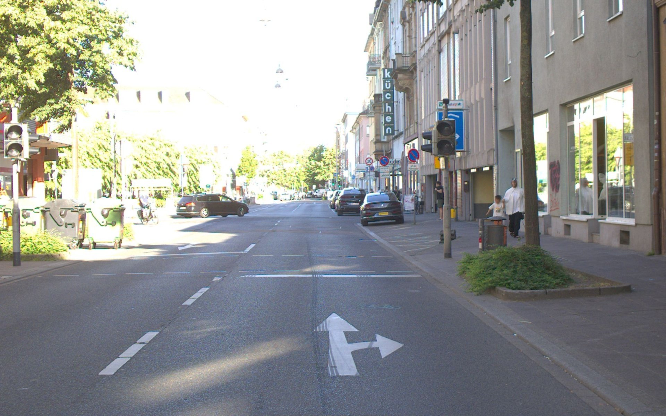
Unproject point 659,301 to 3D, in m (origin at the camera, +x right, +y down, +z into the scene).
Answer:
(4.00, 1.18, 14.48)

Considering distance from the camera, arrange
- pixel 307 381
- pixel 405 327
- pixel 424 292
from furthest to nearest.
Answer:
pixel 424 292, pixel 405 327, pixel 307 381

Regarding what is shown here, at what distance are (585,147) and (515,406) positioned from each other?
2148 cm

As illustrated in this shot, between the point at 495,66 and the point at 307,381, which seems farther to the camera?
the point at 495,66

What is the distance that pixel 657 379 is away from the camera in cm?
919

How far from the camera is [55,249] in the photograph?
27.9 metres

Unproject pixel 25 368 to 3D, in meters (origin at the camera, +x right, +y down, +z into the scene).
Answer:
(-2.63, 1.41, 10.24)

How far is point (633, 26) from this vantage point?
76.5ft

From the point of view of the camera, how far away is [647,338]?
11292 mm

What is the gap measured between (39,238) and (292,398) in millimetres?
20618

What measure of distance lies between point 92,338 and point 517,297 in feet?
18.7

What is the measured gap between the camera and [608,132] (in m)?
30.0

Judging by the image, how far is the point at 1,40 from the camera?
1155 inches

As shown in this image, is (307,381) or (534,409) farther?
(307,381)

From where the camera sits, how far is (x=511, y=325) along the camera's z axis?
13274 mm

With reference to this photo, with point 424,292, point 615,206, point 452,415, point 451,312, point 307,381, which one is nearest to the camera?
point 452,415

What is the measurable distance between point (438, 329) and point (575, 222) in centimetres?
1675

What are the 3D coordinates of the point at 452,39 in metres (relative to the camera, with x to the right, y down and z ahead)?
(5.76, -7.74, 56.25)

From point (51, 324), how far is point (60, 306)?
2.29 metres

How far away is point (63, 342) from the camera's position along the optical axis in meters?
11.9

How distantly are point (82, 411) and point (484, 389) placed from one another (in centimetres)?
305

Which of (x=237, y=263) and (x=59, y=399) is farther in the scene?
(x=237, y=263)

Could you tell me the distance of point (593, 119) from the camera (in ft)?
90.5
